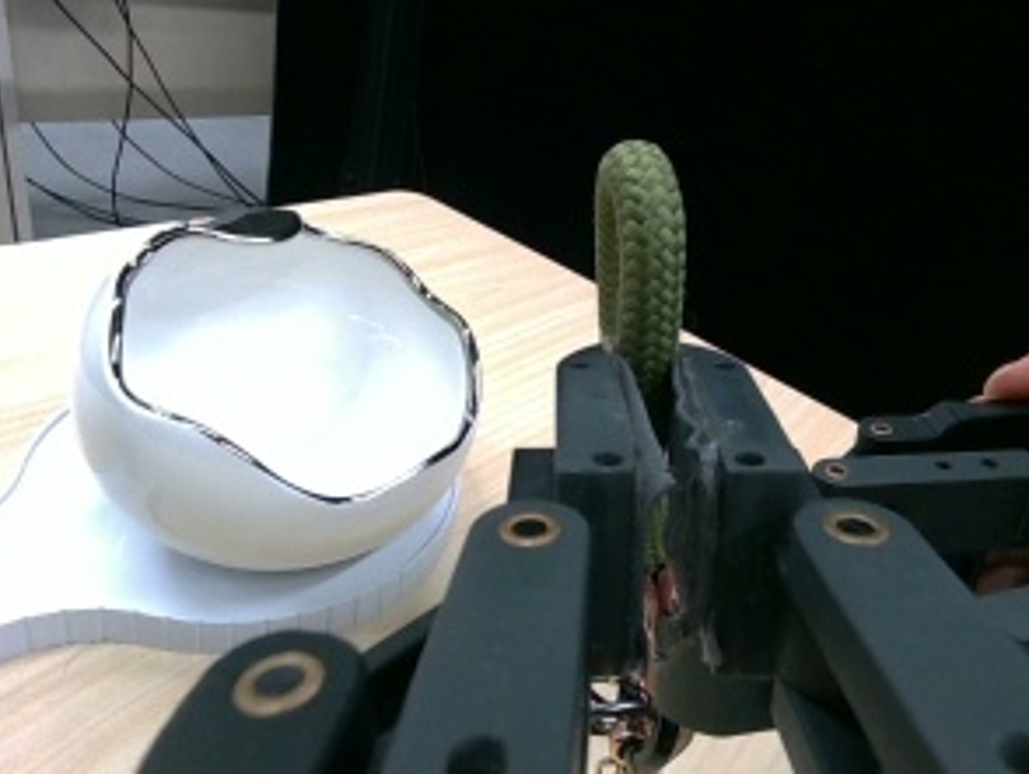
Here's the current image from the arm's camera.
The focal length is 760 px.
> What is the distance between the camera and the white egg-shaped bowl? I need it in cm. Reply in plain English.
Looks like 31.4 centimeters.
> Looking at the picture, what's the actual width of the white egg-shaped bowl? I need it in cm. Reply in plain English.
12.2 centimeters wide.
